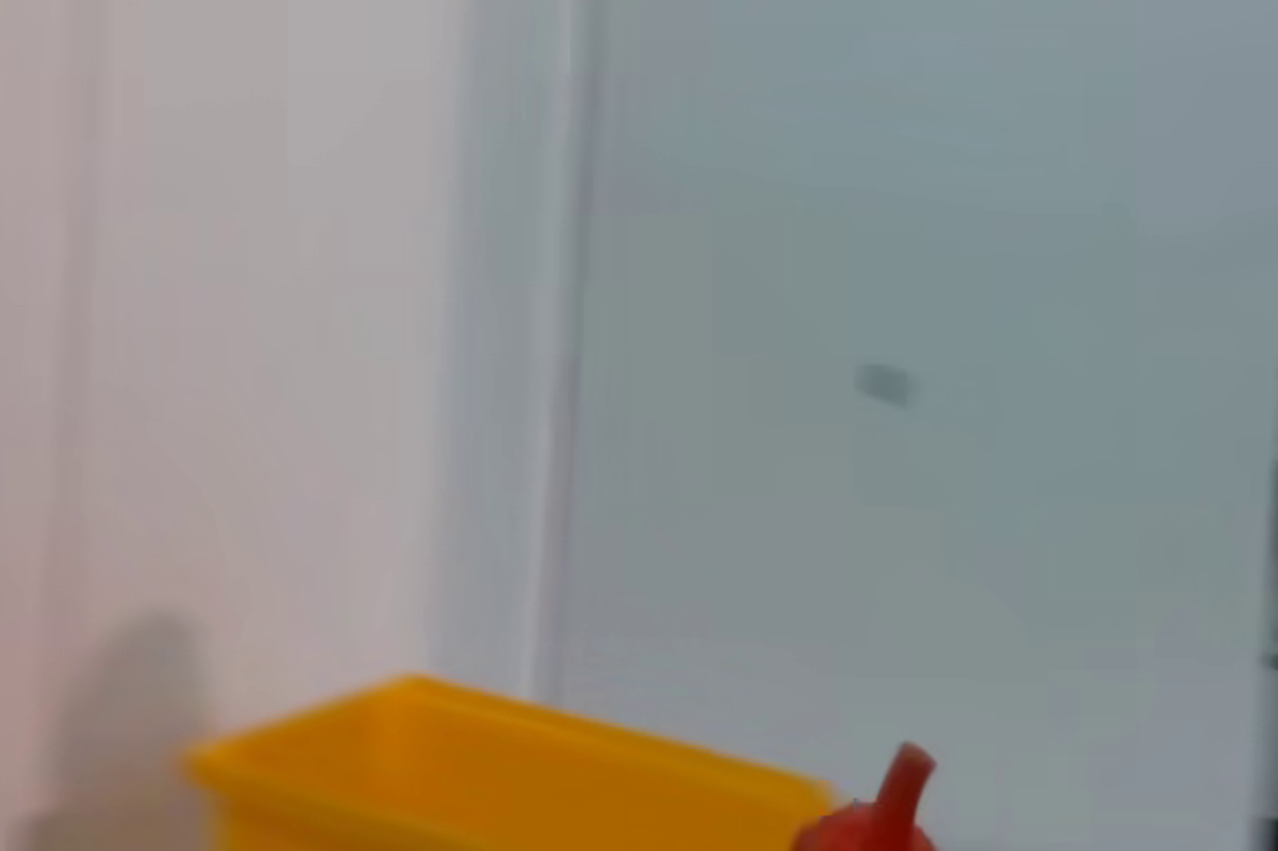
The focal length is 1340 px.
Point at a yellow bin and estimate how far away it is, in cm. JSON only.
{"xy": [421, 763], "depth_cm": 53.8}
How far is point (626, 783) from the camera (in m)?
0.504
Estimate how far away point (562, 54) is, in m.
0.813
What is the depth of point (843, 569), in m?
0.764
